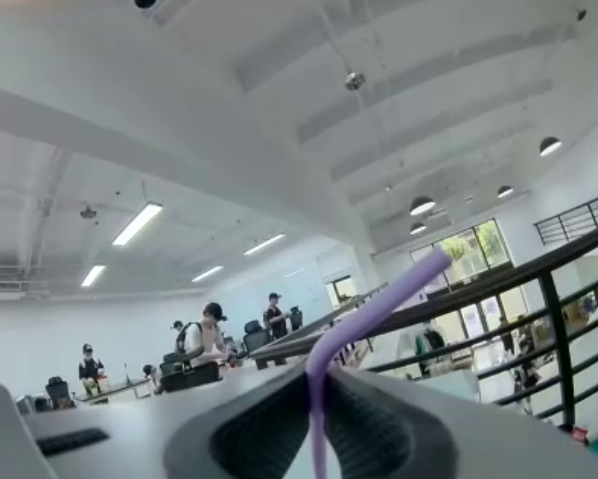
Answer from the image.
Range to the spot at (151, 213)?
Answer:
Close to 262.1 centimeters.
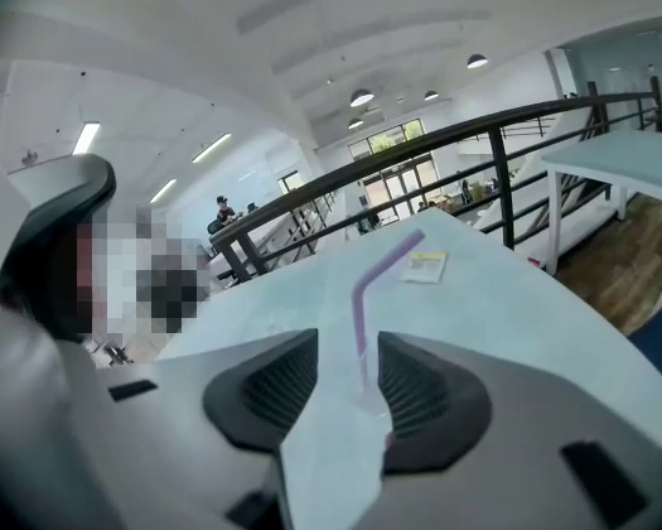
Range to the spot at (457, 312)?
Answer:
Close to 26.2 centimeters.
